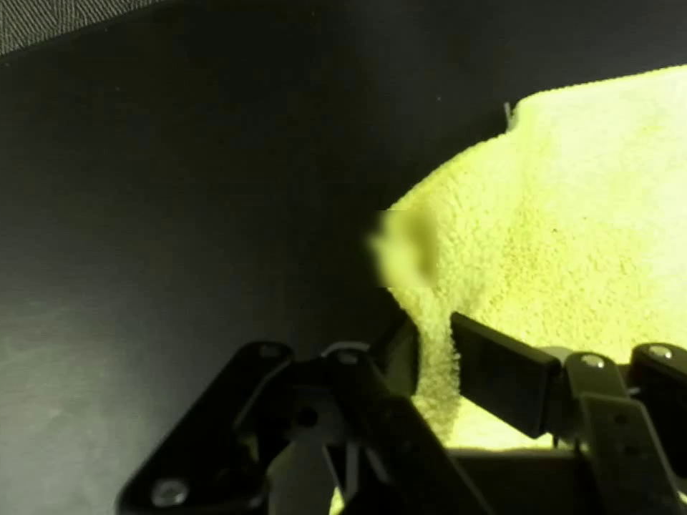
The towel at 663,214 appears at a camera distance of 7.4 in.
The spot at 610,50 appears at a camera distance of 7.6 in.
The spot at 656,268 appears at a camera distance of 7.4 in.
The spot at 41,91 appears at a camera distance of 7.5 in.
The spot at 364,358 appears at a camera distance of 4.8 in.
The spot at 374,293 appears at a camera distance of 7.9 in.
